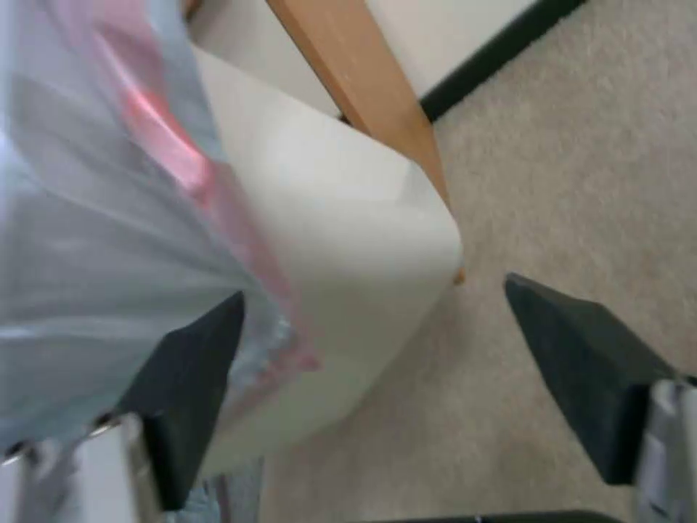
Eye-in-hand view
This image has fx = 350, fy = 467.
[request] What's the camera's distance to the spot at (533, 168)?
[reply] about 55.2 cm
[request] What distance separates the spot at (583, 171) from the spot at (521, 406)?
[reply] about 26.9 cm
[request] Which is the far one, the spot at (521, 406) or the spot at (594, 118)?
[reply] the spot at (594, 118)
[request] Report the depth value at the spot at (403, 449).
[reply] about 50.0 cm
